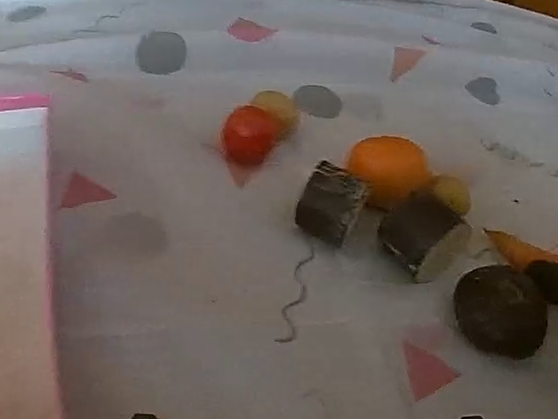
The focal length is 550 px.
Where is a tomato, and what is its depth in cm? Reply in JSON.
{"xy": [248, 133], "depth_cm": 25.5}
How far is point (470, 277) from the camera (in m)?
0.225
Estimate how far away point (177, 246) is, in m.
0.221
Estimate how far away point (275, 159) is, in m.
0.274
